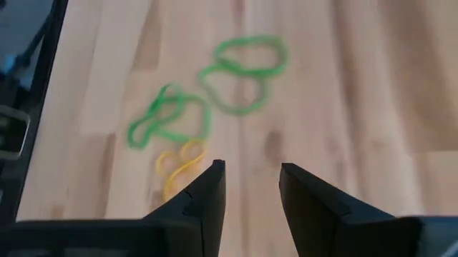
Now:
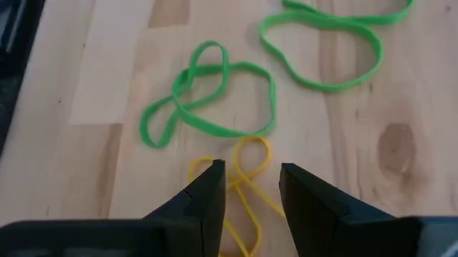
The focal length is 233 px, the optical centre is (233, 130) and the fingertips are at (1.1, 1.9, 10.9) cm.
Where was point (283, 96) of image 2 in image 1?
[213, 116]
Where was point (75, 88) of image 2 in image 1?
[83, 109]
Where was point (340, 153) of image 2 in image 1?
[243, 149]
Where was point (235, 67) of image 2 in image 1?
[187, 98]
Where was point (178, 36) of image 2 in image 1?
[151, 77]
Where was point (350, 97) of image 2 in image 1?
[250, 116]
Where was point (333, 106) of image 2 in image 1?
[240, 121]
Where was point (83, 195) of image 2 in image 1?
[90, 184]
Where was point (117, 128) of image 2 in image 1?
[112, 137]
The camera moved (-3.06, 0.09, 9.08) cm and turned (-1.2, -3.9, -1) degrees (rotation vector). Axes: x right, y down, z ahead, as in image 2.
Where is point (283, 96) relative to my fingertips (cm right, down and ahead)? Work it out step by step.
Match in image 1: (213, 116)
Lens distortion: small
Corrected for the turn = (213, 116) rotated by (1.2, 3.9, 1) degrees = (229, 111)
Shift in x = 229 - 283 = -54 px
Pixels from centre = 229 - 233 = -4 px
Depth = (focal length · move right - pixels from centre · move ahead) / shift = (233 · (-3.06) - (-4) · 9.08) / (-54) = (-712.98 - (-36.32)) / (-54) = -676.66 / (-54) = 12.5 cm
Right of the camera = (x - centre x) · depth / focal length = (283 - 233) · 12.5 / 233 = 2.7 cm
Down from the camera = (y - centre y) · depth / focal length = (96 - 130) · 12.5 / 233 = -1.8 cm
From the fingertips = (right, down, depth) - fingertips = (2.7, -1.8, 12.5) - (1.1, 1.9, 10.9) = (1.6, -3.7, 1.6) cm
Would closing now pinch that exact spot? no
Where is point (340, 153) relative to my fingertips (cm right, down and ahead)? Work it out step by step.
Match in image 1: (243, 149)
Lens distortion: small
Corrected for the turn = (243, 149) rotated by (1.2, 3.9, 1) degrees = (259, 144)
Shift in x = 259 - 340 = -81 px
Pixels from centre = 259 - 233 = 26 px
Depth = (focal length · move right - pixels from centre · move ahead) / shift = (233 · (-3.06) - 26 · 9.08) / (-81) = (-712.98 - 236.08) / (-81) = -949.06 / (-81) = 11.7 cm
Right of the camera = (x - centre x) · depth / focal length = (340 - 233) · 11.7 / 233 = 5.4 cm
Down from the camera = (y - centre y) · depth / focal length = (153 - 130) · 11.7 / 233 = 1.2 cm
From the fingertips = (right, down, depth) - fingertips = (5.4, 1.2, 11.7) - (1.1, 1.9, 10.9) = (4.3, -0.7, 0.8) cm
Would closing now pinch that exact spot? maybe
